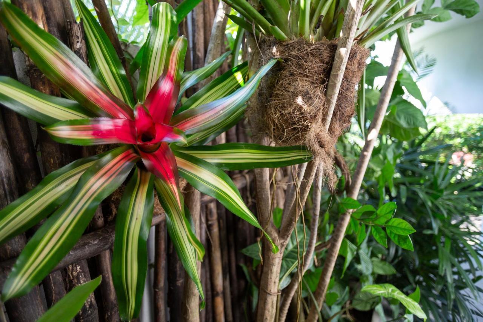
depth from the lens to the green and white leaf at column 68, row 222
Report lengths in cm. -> 38.4 cm or so.
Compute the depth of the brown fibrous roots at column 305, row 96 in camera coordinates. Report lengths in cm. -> Roughly 49.0 cm.
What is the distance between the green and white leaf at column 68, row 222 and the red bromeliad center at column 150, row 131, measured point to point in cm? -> Looks like 14.8 cm.
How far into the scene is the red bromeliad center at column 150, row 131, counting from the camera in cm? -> It's 44.0 cm away.
